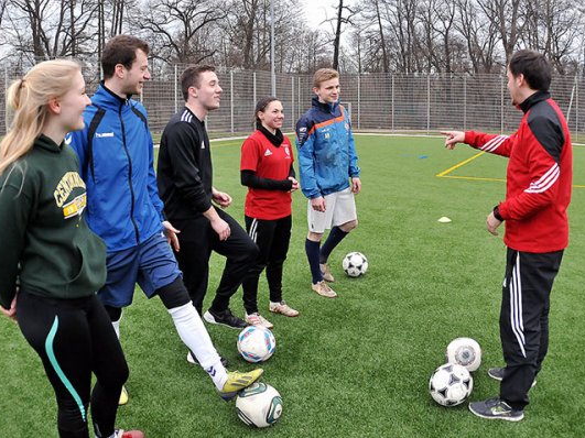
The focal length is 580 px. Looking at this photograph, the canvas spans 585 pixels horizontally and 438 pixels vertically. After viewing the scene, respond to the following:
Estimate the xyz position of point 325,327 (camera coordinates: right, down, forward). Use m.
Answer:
(0.27, 0.88, 4.71)

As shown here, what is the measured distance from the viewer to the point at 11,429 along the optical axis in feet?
10.5

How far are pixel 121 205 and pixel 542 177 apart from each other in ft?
7.19

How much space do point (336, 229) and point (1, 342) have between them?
314 cm

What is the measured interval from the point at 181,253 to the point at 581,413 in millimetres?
2636

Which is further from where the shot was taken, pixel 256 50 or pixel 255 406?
pixel 256 50

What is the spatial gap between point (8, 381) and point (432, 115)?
2675 centimetres

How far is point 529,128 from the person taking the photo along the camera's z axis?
305 cm

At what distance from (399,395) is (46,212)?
7.84 feet

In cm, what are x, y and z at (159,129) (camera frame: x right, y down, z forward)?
(-476, -321, 2064)

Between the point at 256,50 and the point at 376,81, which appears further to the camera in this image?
the point at 256,50

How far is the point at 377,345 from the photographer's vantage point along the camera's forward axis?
4366 mm

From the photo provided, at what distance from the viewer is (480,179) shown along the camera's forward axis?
42.3 ft

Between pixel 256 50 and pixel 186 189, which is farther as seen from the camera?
pixel 256 50

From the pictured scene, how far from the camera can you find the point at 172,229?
342 cm

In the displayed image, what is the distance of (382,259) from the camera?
21.9ft

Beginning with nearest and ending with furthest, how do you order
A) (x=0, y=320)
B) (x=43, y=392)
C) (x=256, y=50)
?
(x=43, y=392) → (x=0, y=320) → (x=256, y=50)

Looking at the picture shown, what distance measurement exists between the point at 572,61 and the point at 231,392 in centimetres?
4577

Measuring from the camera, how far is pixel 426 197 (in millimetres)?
10612

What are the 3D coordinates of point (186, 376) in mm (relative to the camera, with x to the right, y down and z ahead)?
(-701, 1048, 3831)

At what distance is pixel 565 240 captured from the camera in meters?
3.26

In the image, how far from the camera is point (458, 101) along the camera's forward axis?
2776 centimetres

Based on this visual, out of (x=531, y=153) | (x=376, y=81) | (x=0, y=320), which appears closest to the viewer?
(x=531, y=153)
